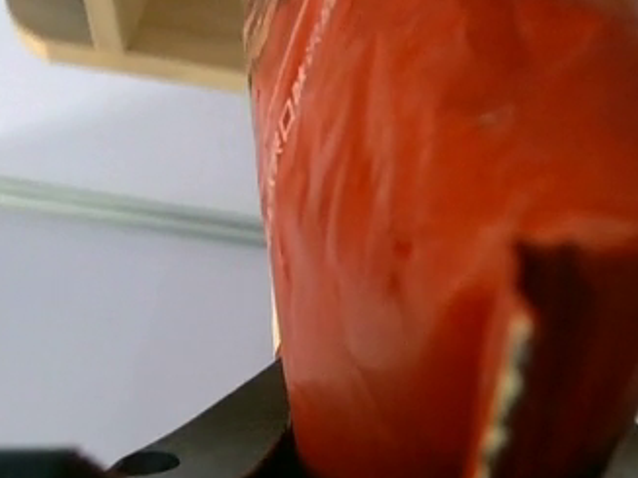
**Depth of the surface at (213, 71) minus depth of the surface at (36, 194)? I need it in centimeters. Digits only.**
-71.8

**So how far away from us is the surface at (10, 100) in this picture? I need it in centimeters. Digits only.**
94.6

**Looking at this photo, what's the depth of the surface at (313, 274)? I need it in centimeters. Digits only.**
7.2

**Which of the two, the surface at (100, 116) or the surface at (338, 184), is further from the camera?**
surface at (100, 116)

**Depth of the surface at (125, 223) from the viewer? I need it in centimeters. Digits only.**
108.9

